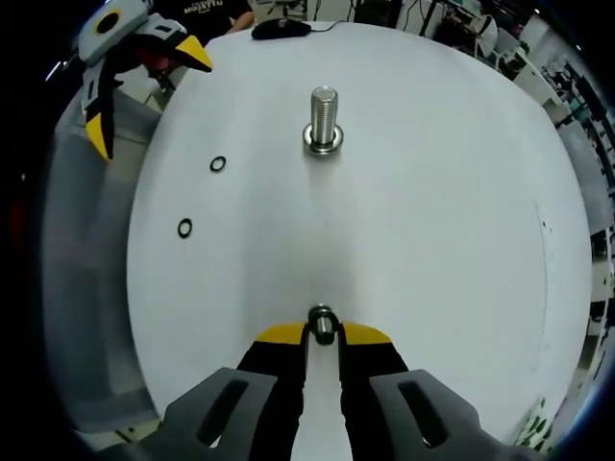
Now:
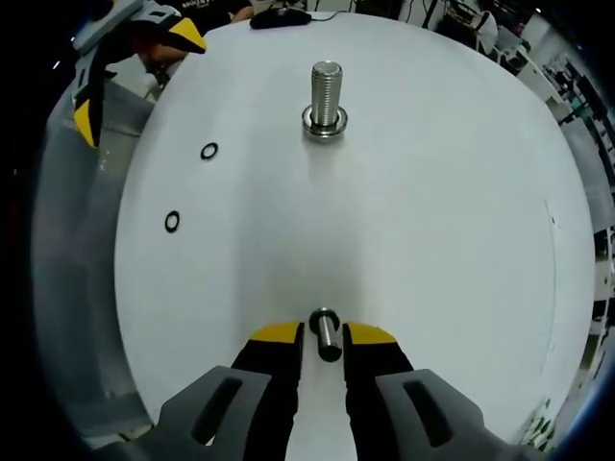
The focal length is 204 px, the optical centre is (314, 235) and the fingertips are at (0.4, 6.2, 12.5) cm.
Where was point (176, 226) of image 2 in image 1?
[189, 232]
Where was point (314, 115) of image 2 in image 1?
[313, 134]
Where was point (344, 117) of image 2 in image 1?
[340, 135]
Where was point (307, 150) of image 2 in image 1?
[307, 164]
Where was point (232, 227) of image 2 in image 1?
[239, 235]
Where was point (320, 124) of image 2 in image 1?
[319, 142]
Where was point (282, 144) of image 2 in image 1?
[284, 159]
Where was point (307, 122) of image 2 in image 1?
[307, 139]
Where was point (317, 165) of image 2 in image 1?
[316, 179]
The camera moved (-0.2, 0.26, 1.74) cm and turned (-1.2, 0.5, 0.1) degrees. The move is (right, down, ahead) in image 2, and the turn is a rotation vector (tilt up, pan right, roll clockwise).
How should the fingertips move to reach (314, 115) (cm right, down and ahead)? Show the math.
Same point in image 1: (313, 134)
Lens distortion: too large to triangulate
Estimated depth: about 13.2 cm
Right of the camera: about 0.0 cm
Down from the camera: about -8.8 cm
Offset = (right, down, depth) - fingertips = (0.0, -8.8, 13.2) - (0.4, 6.2, 12.5) = (-0.4, -15.0, 0.7) cm
Between the fingers? no
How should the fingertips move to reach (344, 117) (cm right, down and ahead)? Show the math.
Same point in image 1: (340, 135)
Lens distortion: too large to triangulate
Estimated depth: about 13.8 cm
Right of the camera: about 2.3 cm
Down from the camera: about -9.1 cm
Offset = (right, down, depth) - fingertips = (2.3, -9.1, 13.8) - (0.4, 6.2, 12.5) = (1.9, -15.3, 1.3) cm
Between the fingers? no
